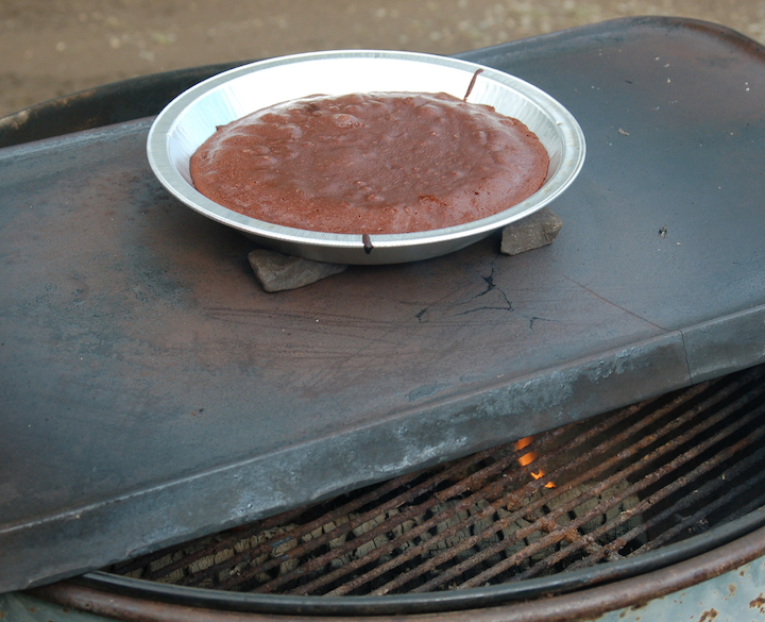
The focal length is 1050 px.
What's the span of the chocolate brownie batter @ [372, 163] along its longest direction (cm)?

17.8 cm

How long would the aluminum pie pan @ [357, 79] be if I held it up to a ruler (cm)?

23.7 cm

